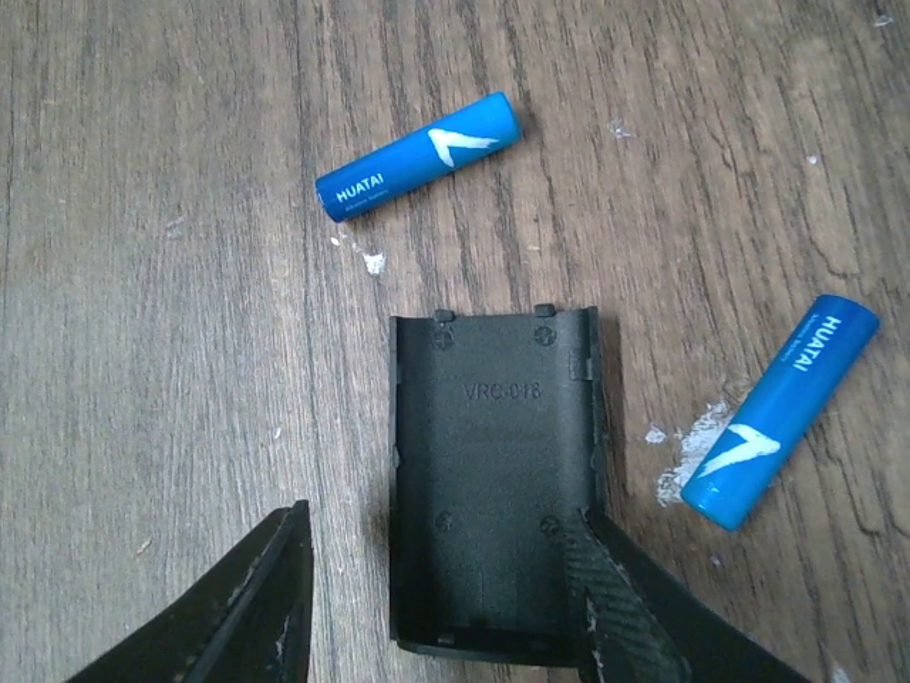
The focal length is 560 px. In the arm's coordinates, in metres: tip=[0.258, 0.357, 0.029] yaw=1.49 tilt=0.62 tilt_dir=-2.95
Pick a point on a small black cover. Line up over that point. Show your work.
Small black cover: at (491, 484)
Going straight down, the gripper lands at: (471, 530)
Error right in the picture ≈ 0.004 m
Error up in the picture ≈ 0.008 m
Picture right, in the arm's axes = (cos(yaw), sin(yaw)) = (cos(1.49), sin(1.49)) = (0.081, 0.997)
Picture up, in the arm's axes = (-sin(yaw), cos(yaw)) = (-0.997, 0.081)
Move = error right × picture right + error up × picture up = 0.004 × (0.081, 0.997) + 0.008 × (-0.997, 0.081) = (-0.008, 0.005) m
New position = tip + move = (0.258, 0.357) + (-0.008, 0.005) = (0.250, 0.362) m
Length of the move = √((-0.008)² + 0.005²) = 0.009 m
Lined up already (within 0.02 m)? 0.009 < 0.02, so yes
